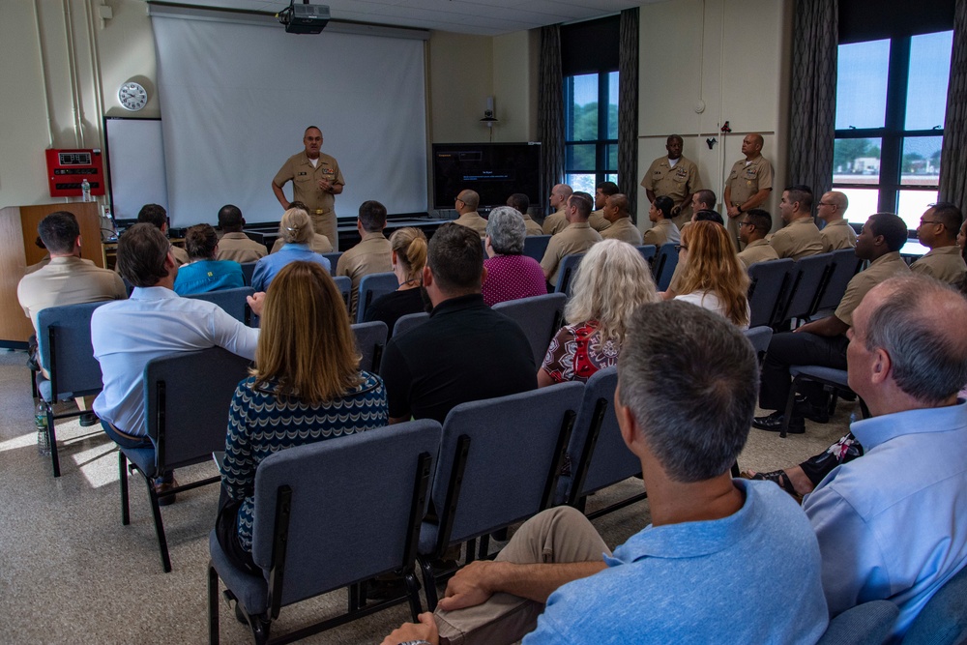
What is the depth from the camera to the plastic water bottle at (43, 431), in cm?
399.4
